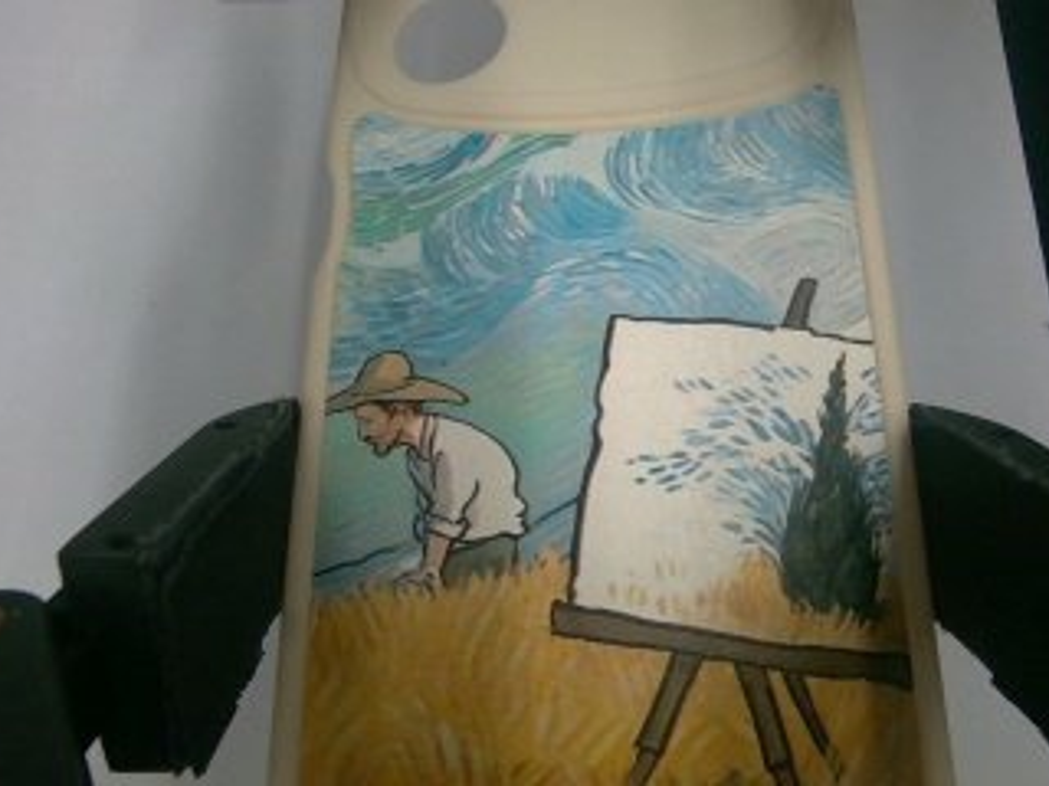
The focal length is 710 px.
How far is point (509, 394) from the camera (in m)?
0.083
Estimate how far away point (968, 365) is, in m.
0.199
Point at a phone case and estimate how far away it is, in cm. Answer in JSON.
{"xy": [608, 587], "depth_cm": 7.7}
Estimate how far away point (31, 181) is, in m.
0.224
